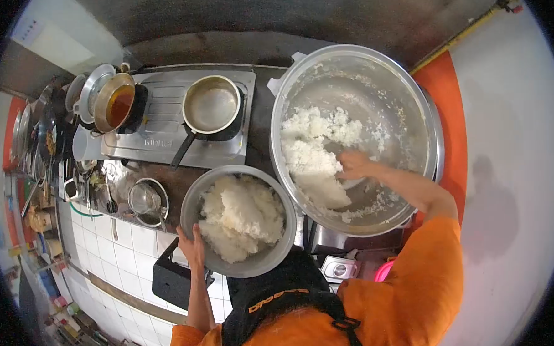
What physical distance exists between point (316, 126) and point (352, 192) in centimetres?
25.9

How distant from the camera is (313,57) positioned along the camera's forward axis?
387mm

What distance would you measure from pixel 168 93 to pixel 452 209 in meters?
0.964

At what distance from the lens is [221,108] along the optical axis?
0.624 m

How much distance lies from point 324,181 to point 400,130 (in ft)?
1.165

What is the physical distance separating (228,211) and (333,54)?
53.5 centimetres

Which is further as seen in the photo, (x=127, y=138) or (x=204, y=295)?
(x=127, y=138)

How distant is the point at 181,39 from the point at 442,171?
51.39 inches

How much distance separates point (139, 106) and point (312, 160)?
727 mm

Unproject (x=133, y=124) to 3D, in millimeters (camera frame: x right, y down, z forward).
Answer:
(-598, -192, 623)

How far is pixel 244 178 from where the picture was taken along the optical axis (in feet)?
2.271

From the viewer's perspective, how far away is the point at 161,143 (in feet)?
2.109

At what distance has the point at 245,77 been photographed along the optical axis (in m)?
0.643

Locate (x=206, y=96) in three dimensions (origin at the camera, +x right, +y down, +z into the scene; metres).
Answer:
(-0.246, -0.263, 0.603)

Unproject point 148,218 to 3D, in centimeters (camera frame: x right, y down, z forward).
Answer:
(-54.0, 19.7, 66.7)

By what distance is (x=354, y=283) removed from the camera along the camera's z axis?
259mm

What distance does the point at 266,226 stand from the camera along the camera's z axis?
619mm

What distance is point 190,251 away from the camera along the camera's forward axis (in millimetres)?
494

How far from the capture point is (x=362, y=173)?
48.6 cm

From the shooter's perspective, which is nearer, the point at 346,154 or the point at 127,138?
the point at 346,154
